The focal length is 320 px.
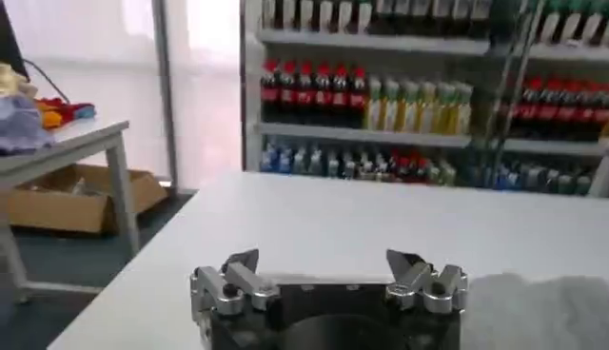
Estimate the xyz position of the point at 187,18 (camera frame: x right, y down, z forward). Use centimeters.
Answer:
(-67.0, -91.4, 177.7)

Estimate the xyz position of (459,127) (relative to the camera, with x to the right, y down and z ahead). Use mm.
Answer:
(629, -209, 1281)

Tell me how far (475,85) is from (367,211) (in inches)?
43.41

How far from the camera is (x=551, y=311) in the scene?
0.983 feet

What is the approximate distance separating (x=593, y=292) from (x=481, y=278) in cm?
11.3

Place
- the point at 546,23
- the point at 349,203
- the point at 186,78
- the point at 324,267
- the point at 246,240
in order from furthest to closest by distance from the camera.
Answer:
1. the point at 186,78
2. the point at 546,23
3. the point at 349,203
4. the point at 246,240
5. the point at 324,267

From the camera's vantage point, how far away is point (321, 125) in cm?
131.0

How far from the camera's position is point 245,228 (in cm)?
40.9

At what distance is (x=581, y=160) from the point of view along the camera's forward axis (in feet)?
4.757

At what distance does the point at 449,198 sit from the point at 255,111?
37.31 inches

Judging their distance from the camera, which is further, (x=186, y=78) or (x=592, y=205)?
(x=186, y=78)

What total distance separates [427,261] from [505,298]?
0.082m

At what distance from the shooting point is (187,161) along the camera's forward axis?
6.874ft

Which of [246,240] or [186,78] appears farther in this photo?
[186,78]

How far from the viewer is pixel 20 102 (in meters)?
0.734

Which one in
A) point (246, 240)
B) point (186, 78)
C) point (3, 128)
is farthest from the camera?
point (186, 78)

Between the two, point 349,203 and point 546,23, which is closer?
point 349,203

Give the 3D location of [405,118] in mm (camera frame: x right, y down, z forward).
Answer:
(411, -248, 1284)

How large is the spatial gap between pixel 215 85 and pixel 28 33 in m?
1.156

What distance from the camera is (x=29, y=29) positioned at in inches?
73.37

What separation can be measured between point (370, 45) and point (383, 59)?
0.336m

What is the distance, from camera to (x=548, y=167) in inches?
54.58

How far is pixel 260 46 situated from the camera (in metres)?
1.340
